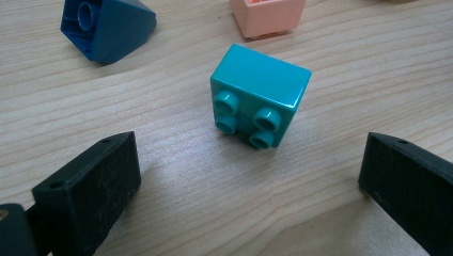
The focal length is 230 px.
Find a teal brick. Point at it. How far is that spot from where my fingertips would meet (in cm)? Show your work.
Where the fingertips would meet: pixel (246, 143), depth: about 11.4 cm
Teal brick: pixel (260, 93), depth: about 7.9 cm
Ahead = object depth - fingertip depth = 7.9 - 11.4 = -3.5 cm
Right of the fingertips: about 0.2 cm
Down from the fingertips: about -1.9 cm
Total distance = sqrt(ahead^2 + right^2 + down^2) = sqrt((-3.5)^2 + 0.2^2 + (-1.9)^2) = 4.0 cm
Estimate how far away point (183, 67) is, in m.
0.125
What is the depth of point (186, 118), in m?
0.111
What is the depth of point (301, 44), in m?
0.133
